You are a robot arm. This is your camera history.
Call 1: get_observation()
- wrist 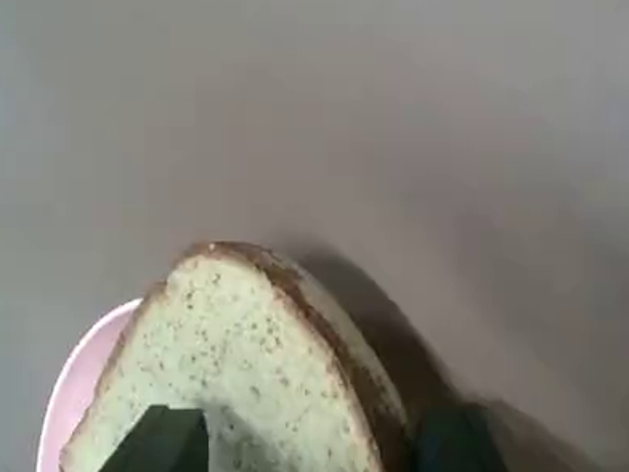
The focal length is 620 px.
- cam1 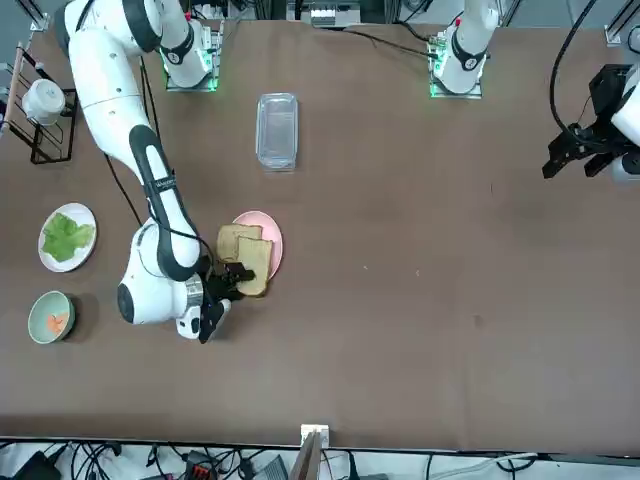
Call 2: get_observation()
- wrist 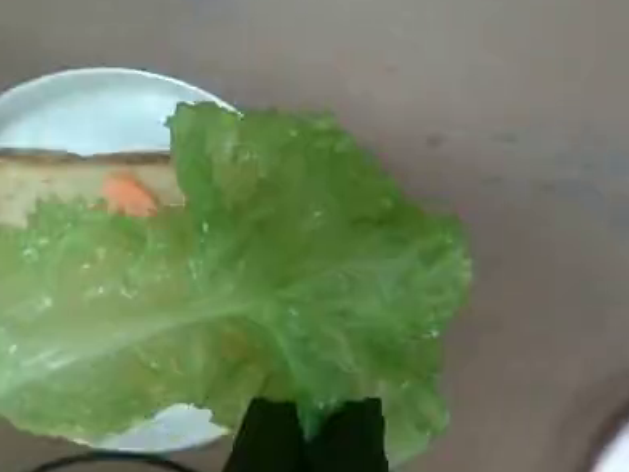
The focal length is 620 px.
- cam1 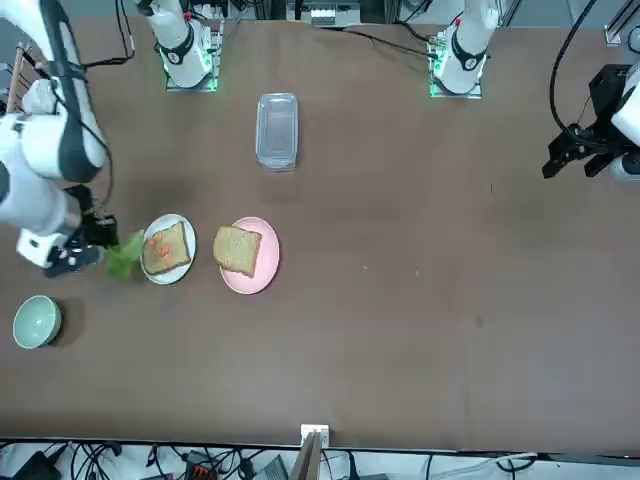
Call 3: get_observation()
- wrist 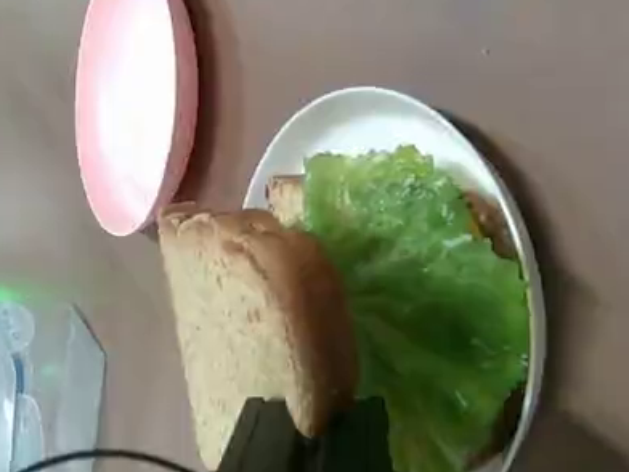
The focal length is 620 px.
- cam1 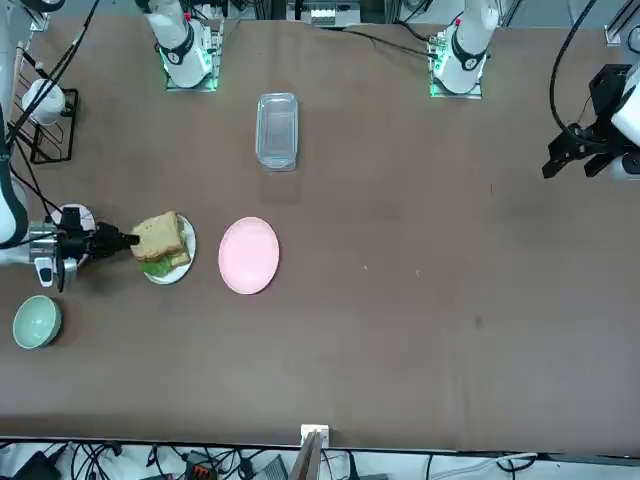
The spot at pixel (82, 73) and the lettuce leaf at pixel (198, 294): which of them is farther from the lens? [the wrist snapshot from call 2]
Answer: the spot at pixel (82, 73)
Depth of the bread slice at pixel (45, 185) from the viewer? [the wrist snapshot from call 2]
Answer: 276 mm
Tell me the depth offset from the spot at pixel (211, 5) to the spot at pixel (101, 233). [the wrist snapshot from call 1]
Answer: 49 mm
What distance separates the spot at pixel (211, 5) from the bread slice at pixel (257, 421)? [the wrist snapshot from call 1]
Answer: 165 mm
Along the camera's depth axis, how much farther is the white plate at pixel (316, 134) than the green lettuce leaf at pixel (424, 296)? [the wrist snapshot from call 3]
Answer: 86 mm
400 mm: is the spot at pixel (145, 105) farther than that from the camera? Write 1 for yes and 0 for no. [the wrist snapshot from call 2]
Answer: 0
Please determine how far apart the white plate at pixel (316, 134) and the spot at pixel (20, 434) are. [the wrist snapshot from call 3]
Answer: 425 mm
